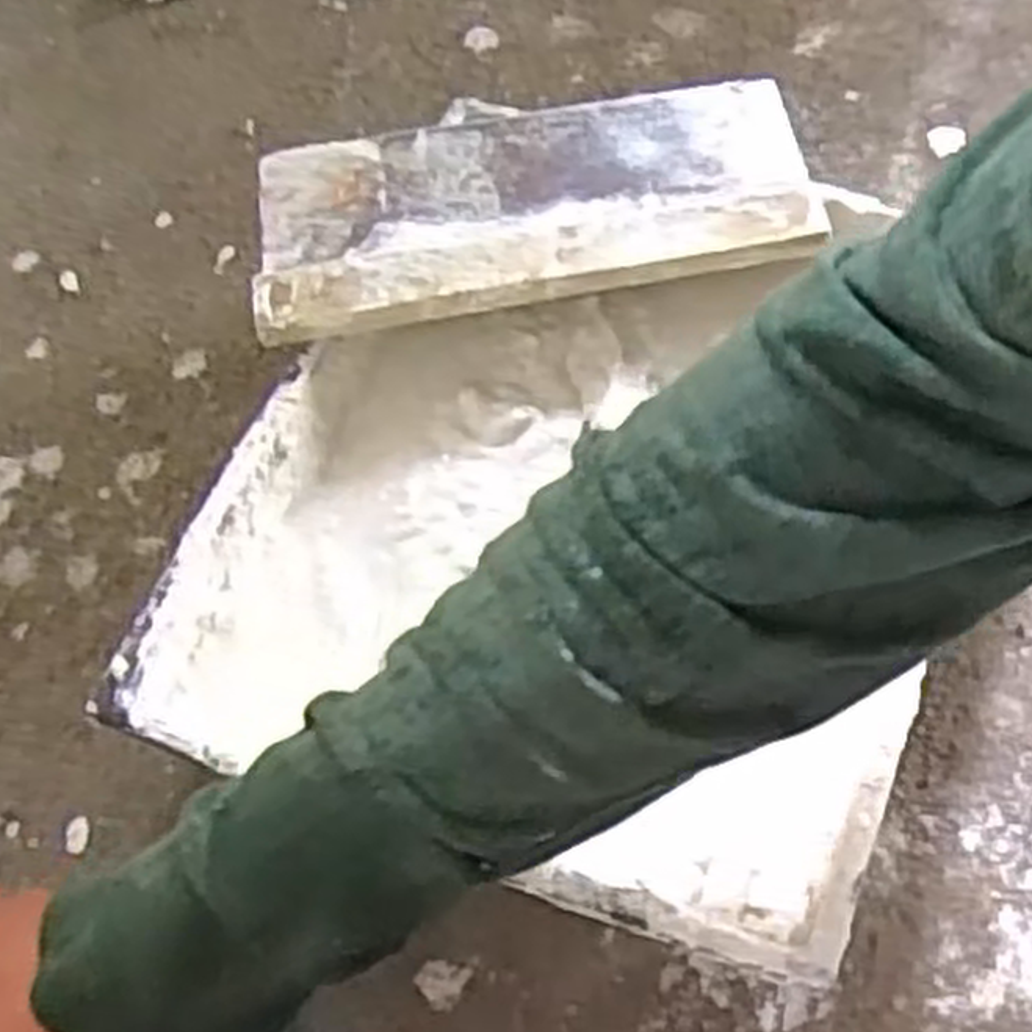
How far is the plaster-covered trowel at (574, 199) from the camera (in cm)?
56.3
